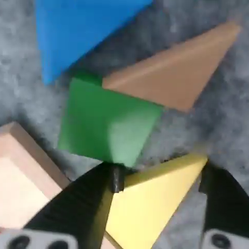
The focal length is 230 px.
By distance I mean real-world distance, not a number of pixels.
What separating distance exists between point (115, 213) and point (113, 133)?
57 millimetres

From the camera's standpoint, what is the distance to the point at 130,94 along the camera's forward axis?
0.093 metres

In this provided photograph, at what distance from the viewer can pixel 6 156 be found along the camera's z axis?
4.26 inches

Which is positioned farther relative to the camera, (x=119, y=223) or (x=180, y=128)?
(x=119, y=223)

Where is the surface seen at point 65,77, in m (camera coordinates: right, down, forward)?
(-0.023, -0.018, 0.093)

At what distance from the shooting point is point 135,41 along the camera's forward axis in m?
0.084

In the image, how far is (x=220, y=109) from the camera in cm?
9.7

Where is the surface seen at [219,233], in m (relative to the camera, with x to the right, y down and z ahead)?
(0.029, 0.034, 0.072)

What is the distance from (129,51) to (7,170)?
0.081 metres

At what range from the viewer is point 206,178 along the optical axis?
0.113 meters

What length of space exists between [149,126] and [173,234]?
0.285 feet

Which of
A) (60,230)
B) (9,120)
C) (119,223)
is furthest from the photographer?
(119,223)

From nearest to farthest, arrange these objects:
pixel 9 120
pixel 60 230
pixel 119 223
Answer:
pixel 60 230 → pixel 9 120 → pixel 119 223

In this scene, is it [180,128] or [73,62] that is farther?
[180,128]

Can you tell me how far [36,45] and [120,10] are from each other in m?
0.032

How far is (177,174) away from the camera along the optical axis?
116 millimetres

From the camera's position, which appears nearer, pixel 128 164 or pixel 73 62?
pixel 73 62

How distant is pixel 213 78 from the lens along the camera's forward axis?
89 millimetres

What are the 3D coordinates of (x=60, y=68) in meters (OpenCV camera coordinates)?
(-0.022, -0.019, 0.081)

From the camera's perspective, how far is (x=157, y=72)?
8.7 centimetres

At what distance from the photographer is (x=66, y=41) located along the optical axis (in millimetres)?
75

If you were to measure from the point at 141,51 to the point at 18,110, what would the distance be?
0.056m
